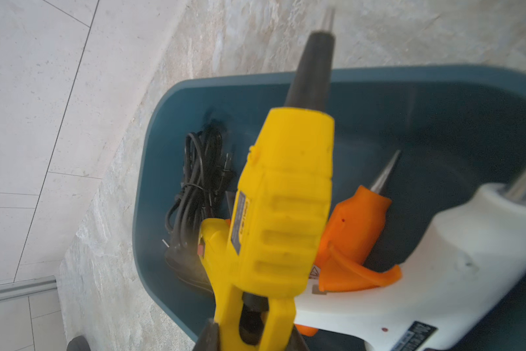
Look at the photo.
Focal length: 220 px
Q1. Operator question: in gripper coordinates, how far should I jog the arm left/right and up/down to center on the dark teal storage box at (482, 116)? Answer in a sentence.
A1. It's 9.0 cm to the right and 7.9 cm up in the gripper's frame.

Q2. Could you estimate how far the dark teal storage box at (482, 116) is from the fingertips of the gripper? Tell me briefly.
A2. 12.3 cm.

